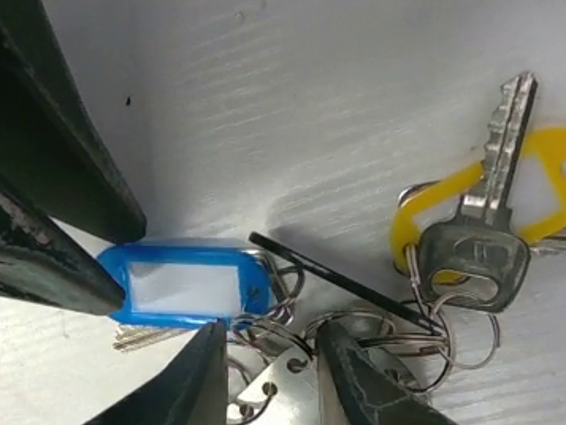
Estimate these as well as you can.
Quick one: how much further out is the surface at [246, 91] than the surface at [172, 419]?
About 5.9cm

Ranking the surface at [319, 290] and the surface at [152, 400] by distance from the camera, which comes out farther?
The surface at [319, 290]

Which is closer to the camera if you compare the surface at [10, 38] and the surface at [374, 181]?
The surface at [10, 38]

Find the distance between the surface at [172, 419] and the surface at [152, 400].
About 0.9cm

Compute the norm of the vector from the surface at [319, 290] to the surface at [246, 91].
About 5.1cm

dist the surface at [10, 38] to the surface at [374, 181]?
About 8.1cm

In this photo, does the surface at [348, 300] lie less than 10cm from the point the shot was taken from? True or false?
False

